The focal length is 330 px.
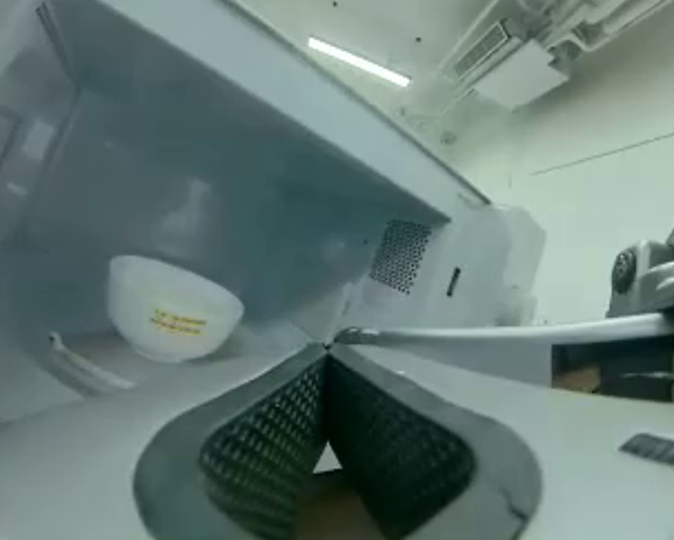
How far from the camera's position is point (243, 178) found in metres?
0.40

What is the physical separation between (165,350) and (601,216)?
249.4 centimetres

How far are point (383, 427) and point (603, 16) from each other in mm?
2610

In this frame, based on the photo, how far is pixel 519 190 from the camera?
111.02 inches

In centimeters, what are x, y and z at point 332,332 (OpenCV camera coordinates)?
(-0.4, 5.6, 30.7)

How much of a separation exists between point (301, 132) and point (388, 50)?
163.32 inches

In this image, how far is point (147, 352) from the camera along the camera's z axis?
0.20m

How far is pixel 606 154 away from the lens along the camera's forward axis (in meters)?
1.88

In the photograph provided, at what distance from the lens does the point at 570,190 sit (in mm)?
2182

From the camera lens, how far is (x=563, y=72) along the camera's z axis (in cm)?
211.5

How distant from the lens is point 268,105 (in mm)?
139

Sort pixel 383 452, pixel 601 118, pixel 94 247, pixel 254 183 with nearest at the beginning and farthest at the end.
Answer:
1. pixel 383 452
2. pixel 94 247
3. pixel 254 183
4. pixel 601 118

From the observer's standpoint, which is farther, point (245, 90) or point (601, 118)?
point (601, 118)

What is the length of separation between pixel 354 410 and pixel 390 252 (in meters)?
0.20

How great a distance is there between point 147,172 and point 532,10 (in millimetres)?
3103

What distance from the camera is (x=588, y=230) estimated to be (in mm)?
1958

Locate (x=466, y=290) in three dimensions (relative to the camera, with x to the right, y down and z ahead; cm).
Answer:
(10.4, 1.9, 27.0)

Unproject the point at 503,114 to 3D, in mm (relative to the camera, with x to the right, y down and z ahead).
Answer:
(1954, -1703, 3334)

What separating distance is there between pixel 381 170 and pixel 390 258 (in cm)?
10.6

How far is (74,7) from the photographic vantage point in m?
0.09

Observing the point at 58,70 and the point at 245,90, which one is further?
the point at 58,70

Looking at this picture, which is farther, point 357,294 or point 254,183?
point 254,183

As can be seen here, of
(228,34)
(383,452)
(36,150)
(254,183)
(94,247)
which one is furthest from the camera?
(254,183)
